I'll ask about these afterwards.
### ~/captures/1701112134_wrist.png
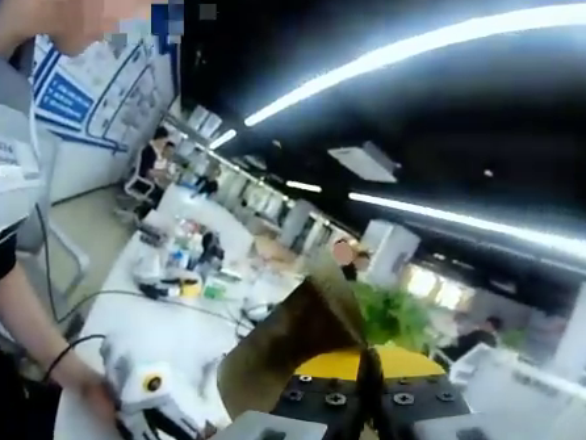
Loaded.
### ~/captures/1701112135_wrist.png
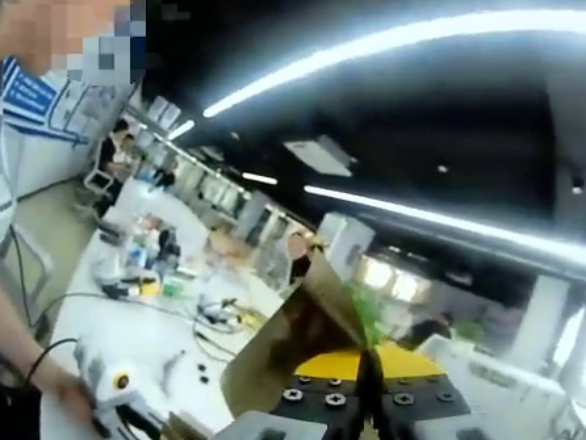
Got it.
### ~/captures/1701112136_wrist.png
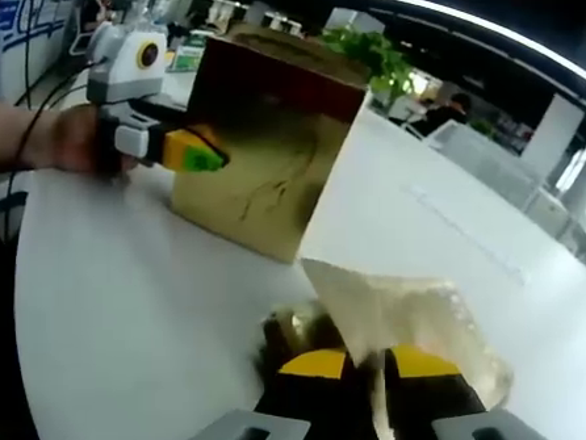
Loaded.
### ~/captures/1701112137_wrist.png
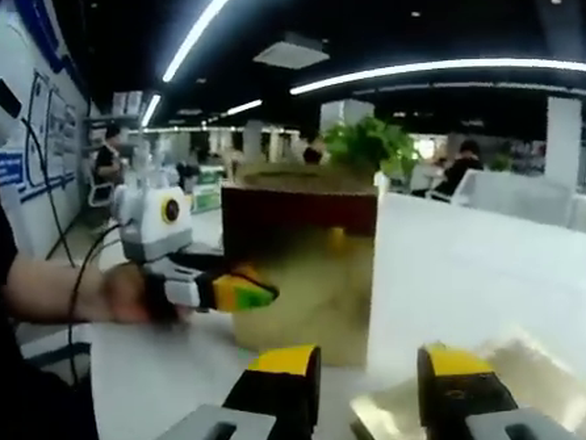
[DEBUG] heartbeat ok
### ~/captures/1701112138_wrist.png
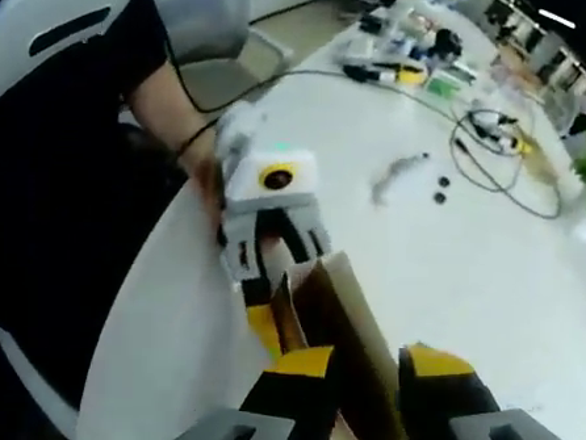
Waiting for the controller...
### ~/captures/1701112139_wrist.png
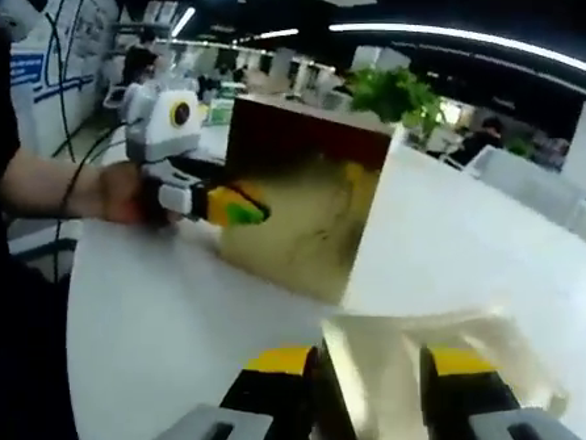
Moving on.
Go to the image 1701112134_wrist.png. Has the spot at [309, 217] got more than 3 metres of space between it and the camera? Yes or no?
yes

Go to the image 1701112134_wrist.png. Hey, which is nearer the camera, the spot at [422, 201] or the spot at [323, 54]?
The spot at [323, 54] is in front.

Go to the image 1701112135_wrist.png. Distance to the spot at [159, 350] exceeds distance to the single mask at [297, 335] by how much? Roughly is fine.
by 0.4 metres

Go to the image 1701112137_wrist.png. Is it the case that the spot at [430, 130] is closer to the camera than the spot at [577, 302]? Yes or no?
no

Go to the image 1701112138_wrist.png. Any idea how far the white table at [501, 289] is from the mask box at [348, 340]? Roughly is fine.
0.4 metres or so.

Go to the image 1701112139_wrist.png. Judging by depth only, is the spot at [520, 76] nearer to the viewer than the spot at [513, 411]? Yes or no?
no

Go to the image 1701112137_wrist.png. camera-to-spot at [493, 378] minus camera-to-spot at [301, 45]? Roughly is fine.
That's about -3.3 metres.

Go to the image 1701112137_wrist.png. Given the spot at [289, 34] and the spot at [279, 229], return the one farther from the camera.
My answer is the spot at [289, 34].

